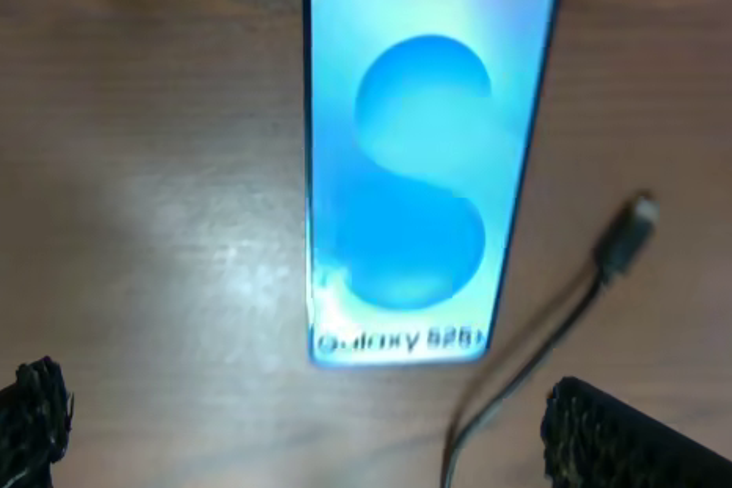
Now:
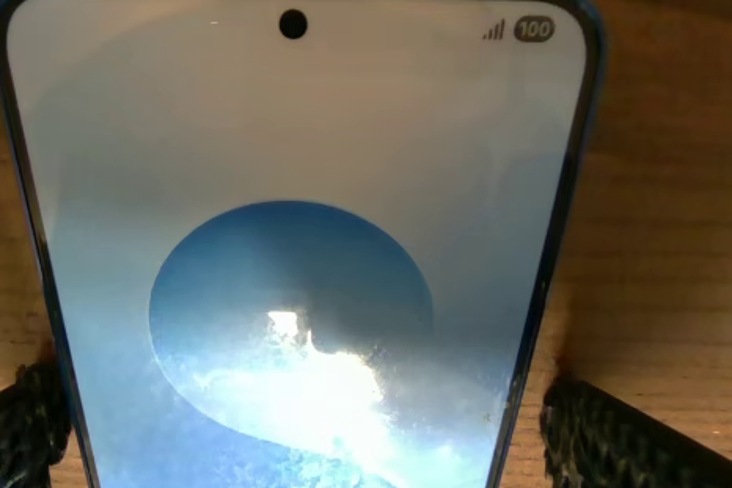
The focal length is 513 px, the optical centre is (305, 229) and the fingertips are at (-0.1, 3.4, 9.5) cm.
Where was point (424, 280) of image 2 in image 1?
[487, 74]
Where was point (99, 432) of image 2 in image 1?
[314, 180]
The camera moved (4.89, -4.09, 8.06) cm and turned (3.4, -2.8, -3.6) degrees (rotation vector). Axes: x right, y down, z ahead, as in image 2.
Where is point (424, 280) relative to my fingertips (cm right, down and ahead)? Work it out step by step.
Same point in image 1: (487, 74)
Lens distortion: small
Corrected for the turn = (487, 74) rotated by (-3.4, 2.8, 3.6) degrees = (521, 117)
Shift in y = 117 − 280 = -163 px
Pixels from centre = 117 − 229 = -112 px
Depth = (focal length × move down − pixels from centre × move ahead) / shift = (513 × (-4.09) − (-112) × 8.06) / (-163) = (-2098.17 − (-902.72)) / (-163) = -1195.45 / (-163) = 7.3 cm
Right of the camera = (x − centre x) × depth / focal length = (424 − 305) × 7.3 / 513 = 1.7 cm
Down from the camera = (y − centre y) × depth / focal length = (280 − 229) × 7.3 / 513 = 0.7 cm
Offset = (right, down, depth) − fingertips = (1.7, 0.7, 7.3) − (-0.1, 3.4, 9.5) = (1.8, -2.7, -2.2) cm
Between the fingers? no
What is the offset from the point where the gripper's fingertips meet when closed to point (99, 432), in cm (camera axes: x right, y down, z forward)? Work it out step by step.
Same point in image 1: (314, 180)
Lens distortion: small
Corrected for the turn = (314, 180) rotated by (-3.4, 2.8, 3.6) degrees = (341, 212)
Shift in x = 341 − 99 = 242 px
Pixels from centre = 341 − 305 = 36 px
Depth = (focal length × move right − pixels from centre × move ahead) / shift = (513 × 4.89 − 36 × 8.06) / 242 = (2508.57 − 290.16) / 242 = 2218.41 / 242 = 9.2 cm
Right of the camera = (x − centre x) × depth / focal length = (99 − 305) × 9.2 / 513 = -3.7 cm
Down from the camera = (y − centre y) × depth / focal length = (432 − 229) × 9.2 / 513 = 3.6 cm
Offset = (right, down, depth) − fingertips = (-3.7, 3.6, 9.2) − (-0.1, 3.4, 9.5) = (-3.6, 0.2, -0.3) cm
Between the fingers? maybe
